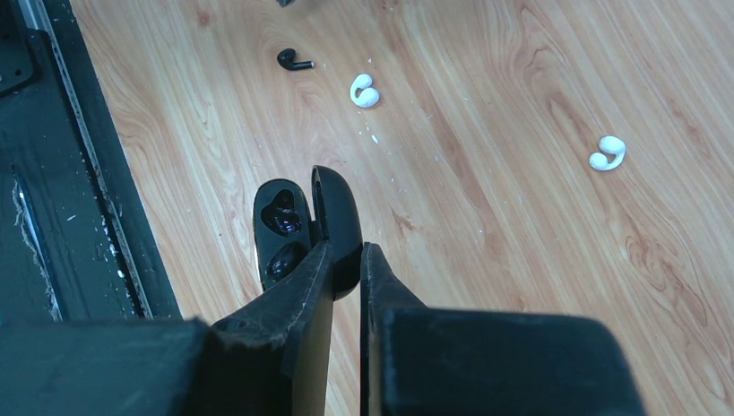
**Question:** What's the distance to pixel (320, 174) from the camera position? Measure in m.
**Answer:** 0.149 metres

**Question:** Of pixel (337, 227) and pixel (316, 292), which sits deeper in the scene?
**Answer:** Pixel (337, 227)

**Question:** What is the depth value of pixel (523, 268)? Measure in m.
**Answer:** 0.307 metres

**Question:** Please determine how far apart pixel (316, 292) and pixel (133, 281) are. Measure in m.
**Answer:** 0.304 metres

